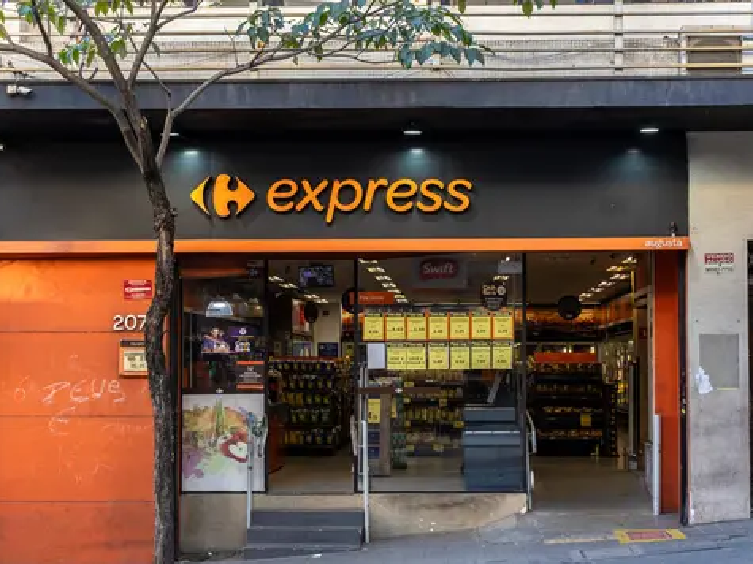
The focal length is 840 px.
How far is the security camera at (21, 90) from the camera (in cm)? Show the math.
Edge pixels: (5, 89), (33, 91)
True span ≈ 30.3 cm
Span in the image = √((33 − 5)² + (91 − 89)²) = 28 px
Distance = focal length × true span / span in the image = 840 × 30.3 / 28 = 909.0 cm
